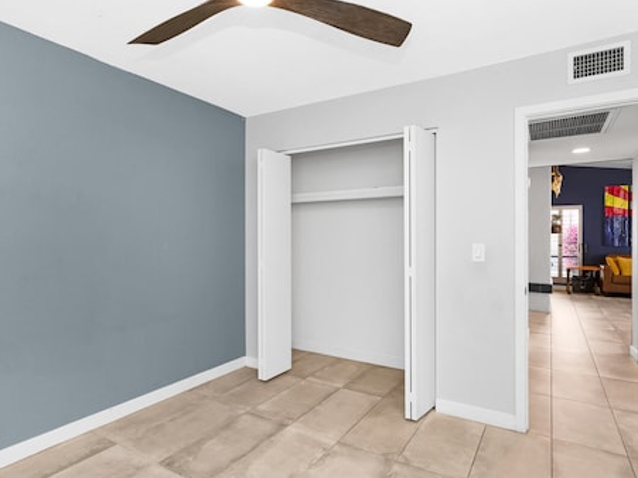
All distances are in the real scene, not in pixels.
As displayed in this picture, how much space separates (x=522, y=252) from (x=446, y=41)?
149cm

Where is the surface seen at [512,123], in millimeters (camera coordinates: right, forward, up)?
(1315, 2902, 789)

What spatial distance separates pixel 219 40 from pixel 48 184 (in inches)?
56.3

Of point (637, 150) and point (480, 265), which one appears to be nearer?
point (480, 265)

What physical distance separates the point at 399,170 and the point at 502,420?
2.31 m

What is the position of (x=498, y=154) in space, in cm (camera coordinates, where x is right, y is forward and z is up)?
(124, 295, 59)

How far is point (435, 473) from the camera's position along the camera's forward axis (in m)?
2.27

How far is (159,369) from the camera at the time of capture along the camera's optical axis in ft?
10.1

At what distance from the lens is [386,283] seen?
4126mm

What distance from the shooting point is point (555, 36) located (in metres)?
2.64

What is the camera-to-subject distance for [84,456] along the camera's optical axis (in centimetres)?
225

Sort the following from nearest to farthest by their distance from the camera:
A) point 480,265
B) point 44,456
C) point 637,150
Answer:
point 44,456 → point 480,265 → point 637,150

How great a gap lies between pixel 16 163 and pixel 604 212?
12.2m

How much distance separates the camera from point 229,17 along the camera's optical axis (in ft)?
7.57

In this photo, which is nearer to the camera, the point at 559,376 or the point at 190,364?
the point at 190,364

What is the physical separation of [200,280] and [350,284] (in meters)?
1.64

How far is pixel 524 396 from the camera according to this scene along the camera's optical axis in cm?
284

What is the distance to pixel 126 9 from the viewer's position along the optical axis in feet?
7.04

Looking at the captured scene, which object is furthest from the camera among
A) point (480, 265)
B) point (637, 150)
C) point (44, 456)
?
point (637, 150)

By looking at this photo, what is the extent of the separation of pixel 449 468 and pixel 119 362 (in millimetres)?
2301

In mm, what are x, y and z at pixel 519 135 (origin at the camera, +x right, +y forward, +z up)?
(1351, 2878, 705)

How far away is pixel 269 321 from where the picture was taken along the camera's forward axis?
142 inches

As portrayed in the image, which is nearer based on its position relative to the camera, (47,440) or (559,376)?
(47,440)
